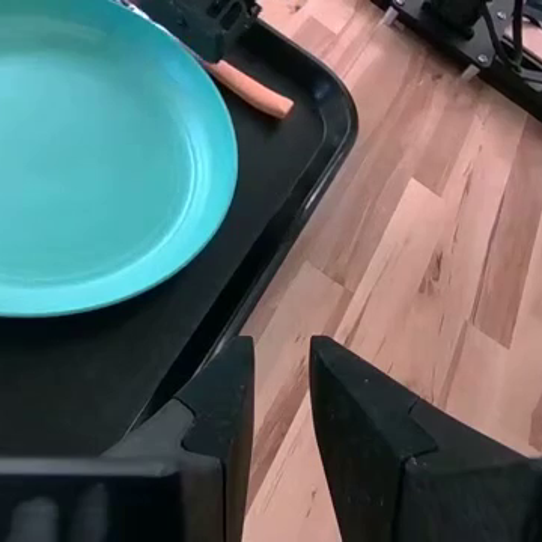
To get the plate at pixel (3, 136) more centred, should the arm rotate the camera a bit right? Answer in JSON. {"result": "no"}
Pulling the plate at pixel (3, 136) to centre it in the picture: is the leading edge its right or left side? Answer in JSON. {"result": "right"}
